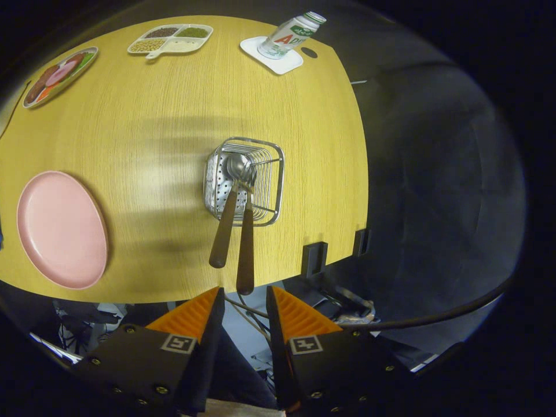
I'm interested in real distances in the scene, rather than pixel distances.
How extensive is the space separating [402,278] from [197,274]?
877 millimetres

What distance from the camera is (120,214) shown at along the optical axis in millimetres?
204

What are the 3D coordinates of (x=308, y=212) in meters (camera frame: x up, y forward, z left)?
(-0.009, 0.374, -0.063)

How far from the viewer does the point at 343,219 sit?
0.431m

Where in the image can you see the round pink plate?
(61,229)

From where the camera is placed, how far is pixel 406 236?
63.9cm

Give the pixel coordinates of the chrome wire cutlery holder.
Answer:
(275, 174)

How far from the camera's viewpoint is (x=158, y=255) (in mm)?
239

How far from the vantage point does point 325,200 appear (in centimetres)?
39.3

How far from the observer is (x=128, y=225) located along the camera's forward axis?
0.211 meters

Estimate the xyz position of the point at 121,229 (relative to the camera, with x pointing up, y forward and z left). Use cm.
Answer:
(-3.7, 20.6, 23.2)

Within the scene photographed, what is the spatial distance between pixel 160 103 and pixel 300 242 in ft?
1.297

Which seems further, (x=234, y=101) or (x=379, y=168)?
(x=379, y=168)

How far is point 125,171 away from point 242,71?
1.018 feet

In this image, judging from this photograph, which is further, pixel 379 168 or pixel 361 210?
pixel 379 168

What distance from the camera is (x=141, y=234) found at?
22.3cm

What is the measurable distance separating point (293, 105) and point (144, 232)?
390 mm

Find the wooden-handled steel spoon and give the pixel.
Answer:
[230,202]

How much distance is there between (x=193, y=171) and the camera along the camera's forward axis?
25.5cm

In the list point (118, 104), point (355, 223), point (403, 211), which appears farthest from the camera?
point (403, 211)
